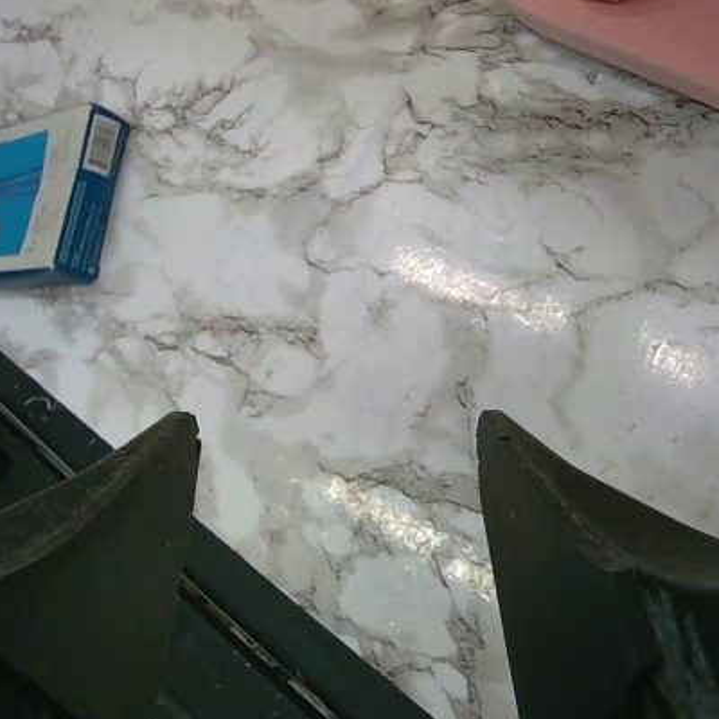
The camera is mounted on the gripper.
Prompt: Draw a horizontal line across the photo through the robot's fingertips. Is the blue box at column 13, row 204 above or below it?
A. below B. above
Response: B

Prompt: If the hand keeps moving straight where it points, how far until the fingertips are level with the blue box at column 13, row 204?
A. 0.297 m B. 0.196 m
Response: A

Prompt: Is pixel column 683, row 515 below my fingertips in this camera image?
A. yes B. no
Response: A

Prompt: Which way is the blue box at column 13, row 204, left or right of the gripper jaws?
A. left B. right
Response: A

